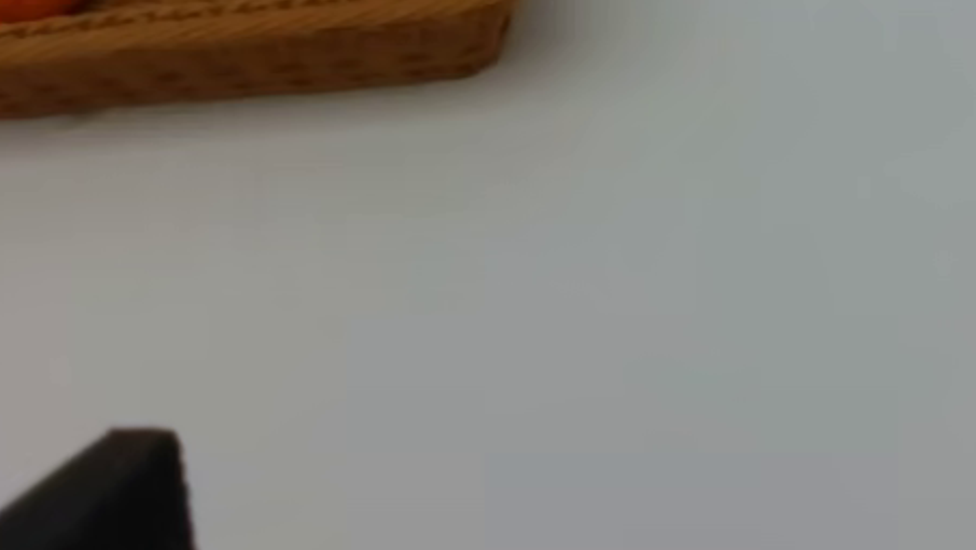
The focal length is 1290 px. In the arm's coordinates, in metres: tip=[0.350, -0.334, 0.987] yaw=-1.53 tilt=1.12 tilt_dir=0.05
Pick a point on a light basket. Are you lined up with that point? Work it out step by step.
Light basket: at (259, 46)
Where the gripper would land, going straight down: below the image
Error right in the image ≈ -0.148 m
Error up in the image ≈ 0.313 m
Image right, in the arm's axes = (cos(yaw), sin(yaw)) = (cos(-1.53), sin(-1.53)) = (0.041, -0.999)
Image up, in the arm's axes = (-sin(yaw), cos(yaw)) = (0.999, 0.041)
Move = error right × image right + error up × image up = -0.148 × (0.041, -0.999) + 0.313 × (0.999, 0.041) = (0.307, 0.161) m
New position = tip + move = (0.350, -0.334) + (0.307, 0.161) = (0.657, -0.173) m
Distance to move = √(0.307² + 0.161²) = 0.347 m
Lined up (within 0.02 m)? 0.347 ≥ 0.02, so no
